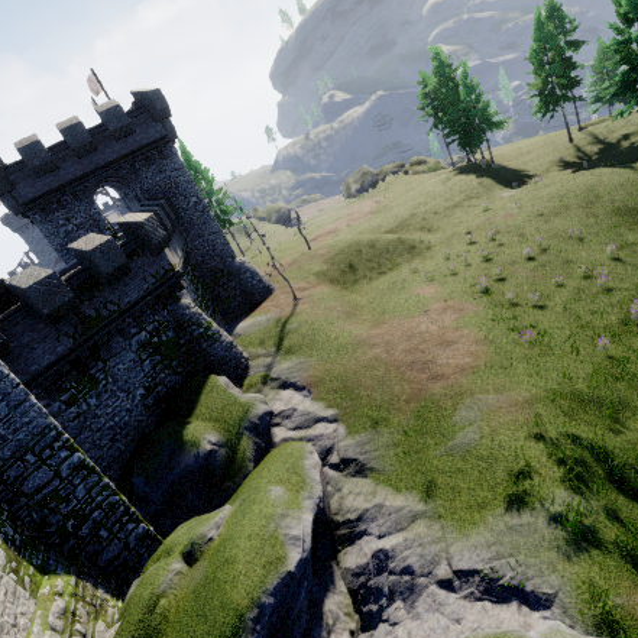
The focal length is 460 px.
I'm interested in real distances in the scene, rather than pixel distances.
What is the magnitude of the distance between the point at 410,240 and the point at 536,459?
78.9 ft

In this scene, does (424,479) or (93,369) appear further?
(93,369)

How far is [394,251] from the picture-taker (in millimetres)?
34725

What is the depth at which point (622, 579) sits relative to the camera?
10.3 meters

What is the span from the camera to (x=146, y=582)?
14.7m

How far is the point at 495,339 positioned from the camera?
20082 millimetres

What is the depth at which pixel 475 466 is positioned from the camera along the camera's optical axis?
48.5 feet

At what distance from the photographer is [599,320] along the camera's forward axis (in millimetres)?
20926

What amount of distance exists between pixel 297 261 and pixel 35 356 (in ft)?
75.4

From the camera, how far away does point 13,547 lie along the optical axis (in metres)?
13.3

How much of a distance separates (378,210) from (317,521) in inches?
1752

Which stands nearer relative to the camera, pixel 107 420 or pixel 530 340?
pixel 530 340

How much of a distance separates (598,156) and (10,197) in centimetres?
4675

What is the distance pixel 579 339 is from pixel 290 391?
1351cm

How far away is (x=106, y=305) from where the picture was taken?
21.7 metres

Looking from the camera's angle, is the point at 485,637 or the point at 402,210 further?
the point at 402,210

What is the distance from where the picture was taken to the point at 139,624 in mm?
13330

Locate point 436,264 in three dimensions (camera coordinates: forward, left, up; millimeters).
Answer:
(30104, -7769, 3677)

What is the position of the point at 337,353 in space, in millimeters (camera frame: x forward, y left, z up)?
(24151, -1021, -1753)

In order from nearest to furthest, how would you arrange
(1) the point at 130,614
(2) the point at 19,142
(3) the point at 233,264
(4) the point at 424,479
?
(1) the point at 130,614
(4) the point at 424,479
(2) the point at 19,142
(3) the point at 233,264

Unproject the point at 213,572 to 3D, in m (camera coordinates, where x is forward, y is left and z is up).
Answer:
(13.58, 2.96, -7.13)

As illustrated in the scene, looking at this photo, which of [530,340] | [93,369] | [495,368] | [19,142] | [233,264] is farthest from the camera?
[233,264]

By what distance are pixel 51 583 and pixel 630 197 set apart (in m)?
36.0
